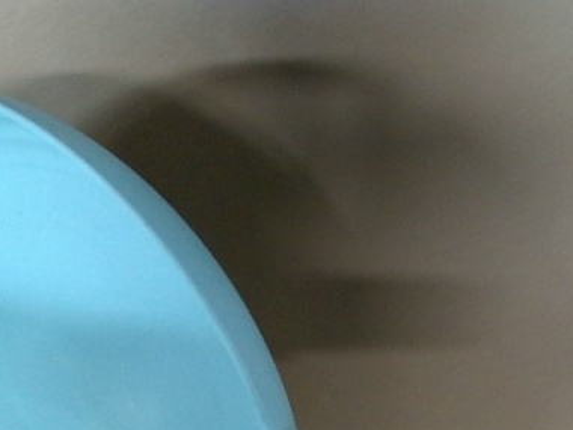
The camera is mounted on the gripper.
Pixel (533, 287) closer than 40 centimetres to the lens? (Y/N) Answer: Y
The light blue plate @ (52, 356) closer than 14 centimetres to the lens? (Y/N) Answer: N
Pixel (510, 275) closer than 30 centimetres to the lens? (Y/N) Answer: Y
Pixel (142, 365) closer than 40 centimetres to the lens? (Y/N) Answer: Y
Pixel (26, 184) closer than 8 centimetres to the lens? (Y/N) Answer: N
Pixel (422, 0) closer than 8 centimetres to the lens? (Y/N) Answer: N
